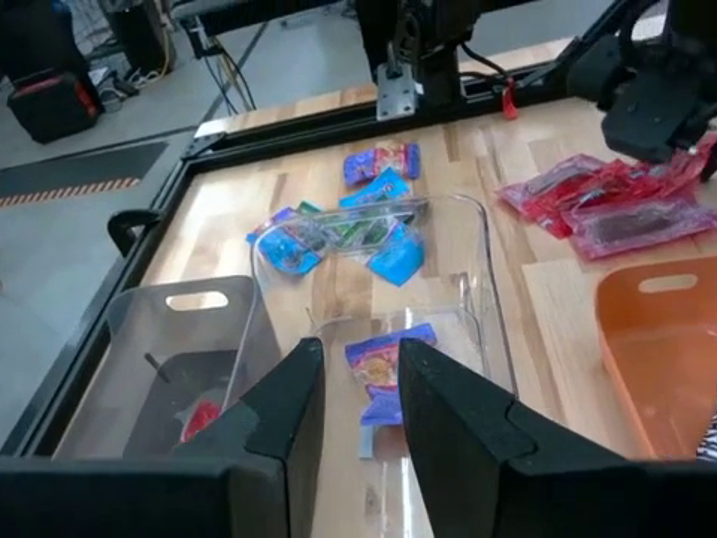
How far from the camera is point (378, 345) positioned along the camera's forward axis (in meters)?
0.382

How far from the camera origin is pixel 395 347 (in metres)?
0.380

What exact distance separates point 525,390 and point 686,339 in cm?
11.1

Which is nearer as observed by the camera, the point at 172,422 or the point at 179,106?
the point at 172,422

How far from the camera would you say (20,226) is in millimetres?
2772

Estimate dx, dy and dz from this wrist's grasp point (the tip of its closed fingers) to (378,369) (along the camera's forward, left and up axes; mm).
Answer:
(257, -14, -56)

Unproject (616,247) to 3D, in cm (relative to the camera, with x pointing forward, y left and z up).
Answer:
(41.8, -21.2, 1.8)

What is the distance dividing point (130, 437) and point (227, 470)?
1.329ft

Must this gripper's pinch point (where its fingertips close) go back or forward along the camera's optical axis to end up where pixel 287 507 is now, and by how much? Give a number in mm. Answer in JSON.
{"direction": "back", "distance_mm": 51}

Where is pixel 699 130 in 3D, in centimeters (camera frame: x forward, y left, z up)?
(36.1, -24.0, 9.7)

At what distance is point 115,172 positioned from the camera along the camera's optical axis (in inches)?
118.29

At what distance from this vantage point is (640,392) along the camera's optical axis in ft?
1.061

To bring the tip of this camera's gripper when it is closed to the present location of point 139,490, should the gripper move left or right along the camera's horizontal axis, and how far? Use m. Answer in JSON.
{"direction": "left", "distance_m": 0.017}

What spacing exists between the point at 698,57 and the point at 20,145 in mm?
4785

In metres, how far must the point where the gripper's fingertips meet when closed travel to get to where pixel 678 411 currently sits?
0.285

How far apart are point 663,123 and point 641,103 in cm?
2.5

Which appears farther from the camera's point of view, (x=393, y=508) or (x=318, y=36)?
(x=318, y=36)

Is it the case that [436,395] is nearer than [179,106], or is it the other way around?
[436,395]

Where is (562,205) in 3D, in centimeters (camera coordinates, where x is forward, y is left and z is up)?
(46.5, -18.7, 5.9)

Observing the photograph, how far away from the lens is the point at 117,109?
394.8 cm

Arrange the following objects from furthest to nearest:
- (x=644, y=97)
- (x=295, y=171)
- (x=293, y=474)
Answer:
(x=295, y=171) → (x=644, y=97) → (x=293, y=474)

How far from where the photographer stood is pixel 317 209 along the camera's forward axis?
54.2 centimetres

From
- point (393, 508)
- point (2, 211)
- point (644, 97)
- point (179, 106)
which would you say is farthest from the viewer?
point (179, 106)

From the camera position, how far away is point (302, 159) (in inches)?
26.00

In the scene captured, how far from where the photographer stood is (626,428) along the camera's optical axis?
31.2 centimetres

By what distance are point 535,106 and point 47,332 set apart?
2110 mm

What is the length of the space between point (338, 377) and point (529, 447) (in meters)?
0.332
